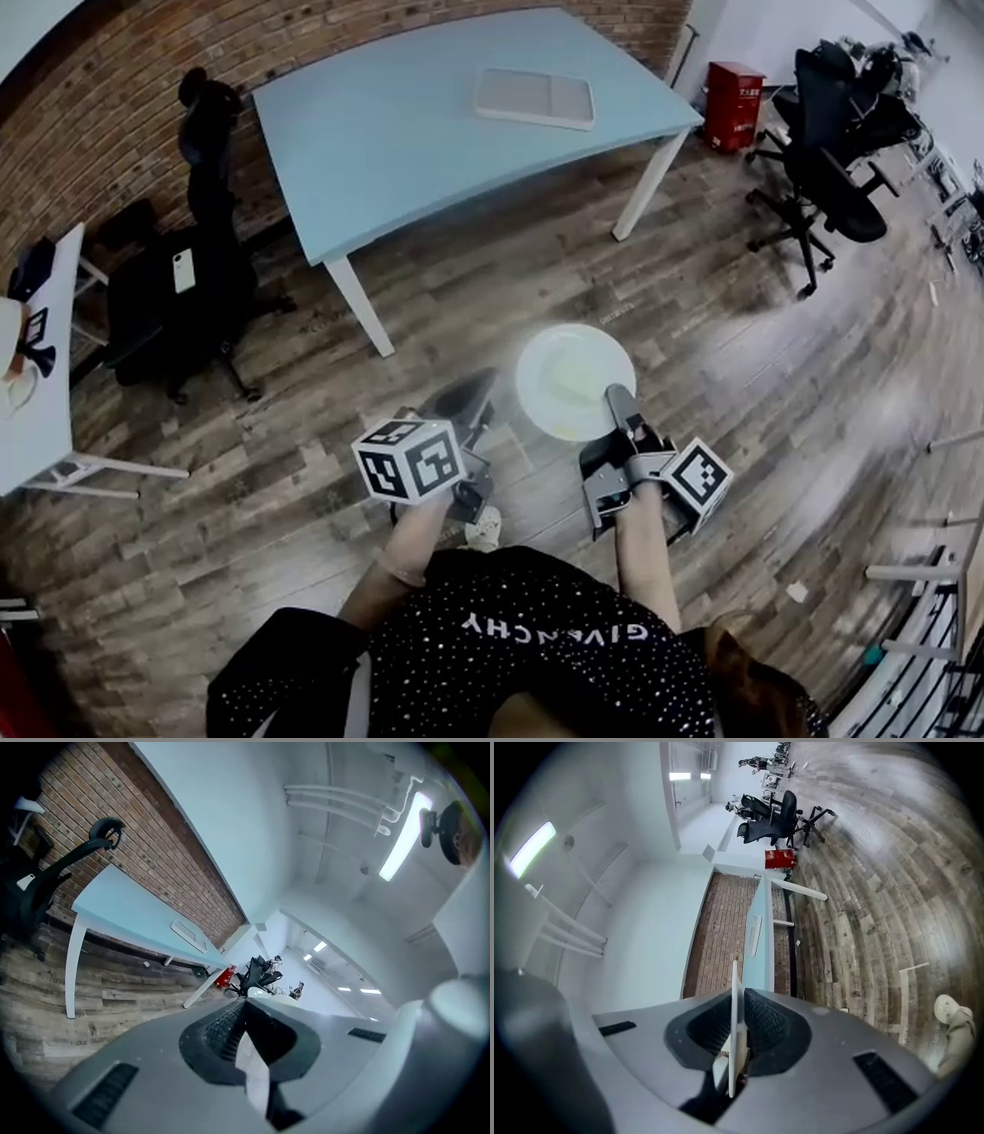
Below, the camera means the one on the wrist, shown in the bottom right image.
[request] For this image, determine the depth of pixel (650, 935). In m, please.
[reply] 1.35 m
[request] Checking: how far is pixel (651, 861) from my camera right now? In m, please.
[reply] 1.89 m
[request] depth from camera for pixel (834, 990)
In m, please.
[reply] 0.86 m
[request] Distance of pixel (666, 912) from camera < 3 m? Write 1 for yes and 0 for no.
[reply] 1
[request] Judging from the image, how far is pixel (834, 990) from pixel (706, 961)? In m, please.
[reply] 1.49 m
